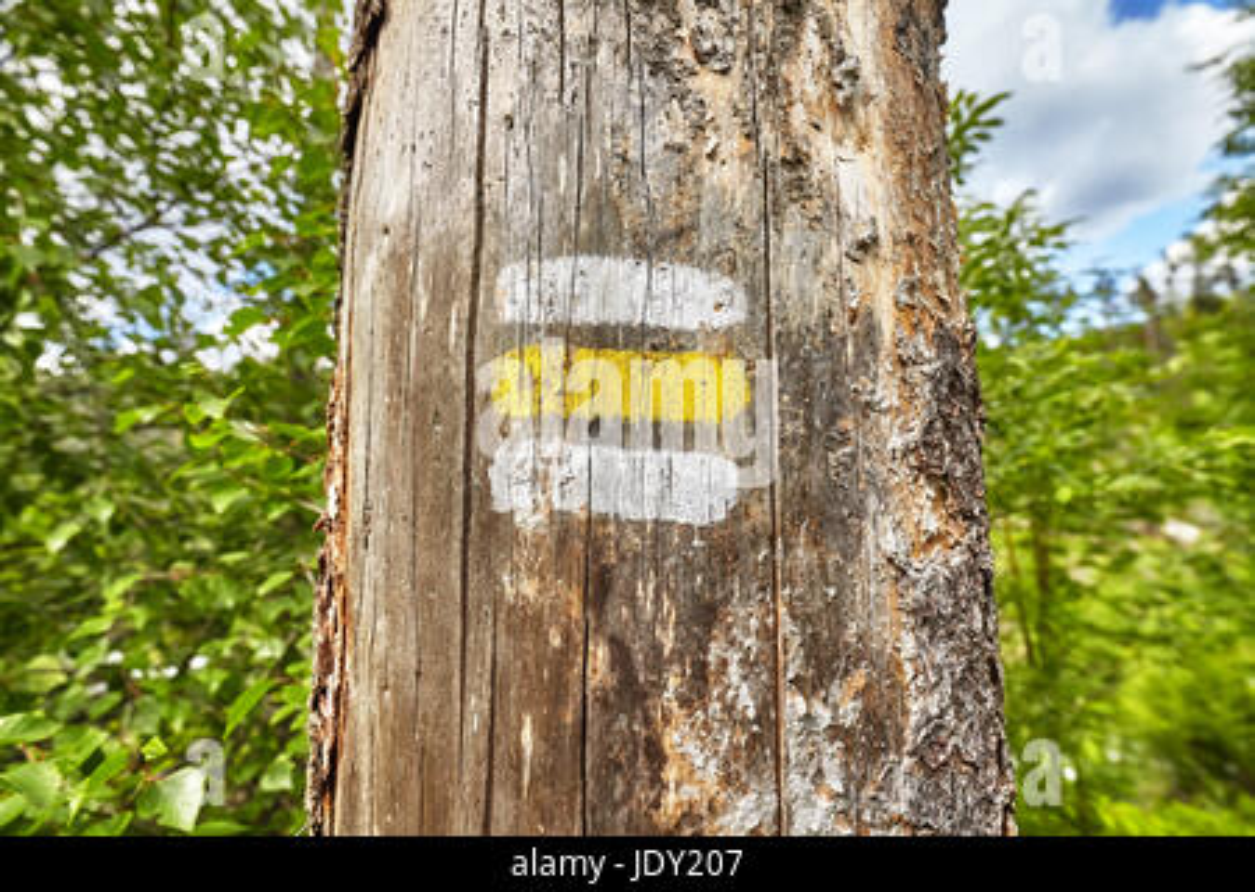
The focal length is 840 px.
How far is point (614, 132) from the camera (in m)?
0.34
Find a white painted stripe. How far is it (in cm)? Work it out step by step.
Position in the image: (617, 294)
Edge pixels: (497, 288), (746, 302)
Apparent size = √((746 - 497)² + (302 - 288)²) = 249 px
Actual size ≈ 10.0 cm
Distance from the camera = focal length · actual size / apparent size = 840 · 10.0 / 249 = 33.7 cm
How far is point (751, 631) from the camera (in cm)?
31.7
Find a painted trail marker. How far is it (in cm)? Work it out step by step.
Position in the image: (626, 397)
Edge pixels: (497, 308), (771, 478)
Apparent size = √((771 - 497)² + (478 - 308)²) = 322 px
Actual size ≈ 12.8 cm
Distance from the camera = focal length · actual size / apparent size = 840 · 12.8 / 322 = 33.4 cm
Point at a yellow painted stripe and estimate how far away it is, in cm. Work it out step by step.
Position in the image: (620, 386)
Edge pixels: (495, 380), (748, 388)
Apparent size = √((748 - 495)² + (388 - 380)²) = 253 px
Actual size ≈ 10.1 cm
Distance from the camera = focal length · actual size / apparent size = 840 · 10.1 / 253 = 33.5 cm
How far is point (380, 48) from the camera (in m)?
0.40
